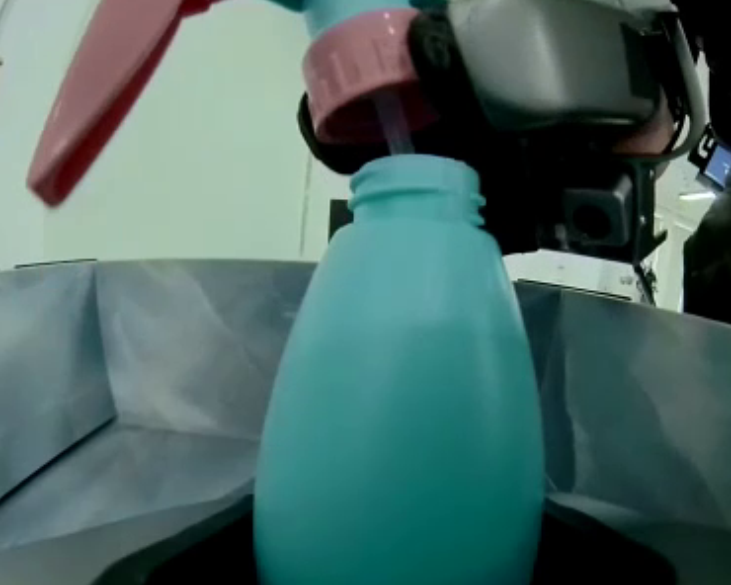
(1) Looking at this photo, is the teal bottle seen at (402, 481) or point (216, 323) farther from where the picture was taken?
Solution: point (216, 323)
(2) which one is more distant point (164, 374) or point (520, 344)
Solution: point (164, 374)
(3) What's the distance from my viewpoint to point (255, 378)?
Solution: 194mm
